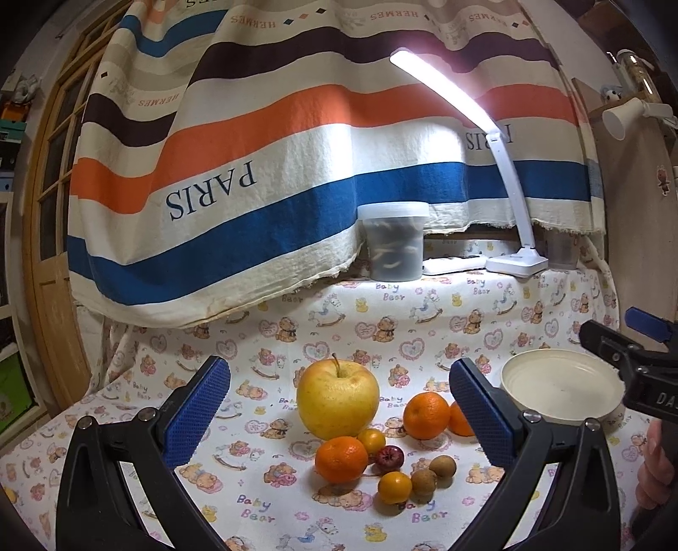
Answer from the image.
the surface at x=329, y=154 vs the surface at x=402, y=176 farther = surface at x=402, y=176
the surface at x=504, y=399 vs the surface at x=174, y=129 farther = surface at x=174, y=129
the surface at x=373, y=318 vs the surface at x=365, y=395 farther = surface at x=373, y=318
